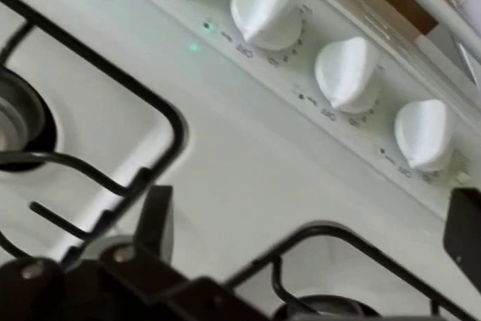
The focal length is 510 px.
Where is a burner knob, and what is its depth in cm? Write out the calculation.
Location: (348, 59)
Edges: (345, 112), (350, 38)
Size in pixels = sqrt((350 - 345)**2 + (112 - 38)**2) = 74 px
Real size ~ 5.0 cm
Depth = focal length * real size / size in pixels = 510 * 5.0 / 74 = 34.5 cm
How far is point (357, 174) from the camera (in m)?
0.331
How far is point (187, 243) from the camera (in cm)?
37.8
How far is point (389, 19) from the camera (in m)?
0.465
